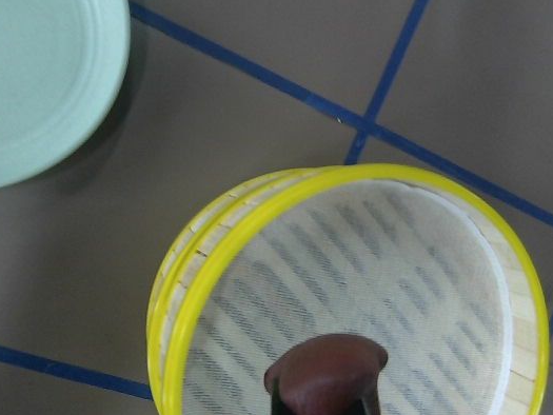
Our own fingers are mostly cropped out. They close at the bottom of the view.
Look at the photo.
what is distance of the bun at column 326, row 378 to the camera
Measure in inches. The bun at column 326, row 378 sits about 5.5 in away.
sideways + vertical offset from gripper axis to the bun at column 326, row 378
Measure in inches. Roughly 0.1 in to the right and 0.7 in up.
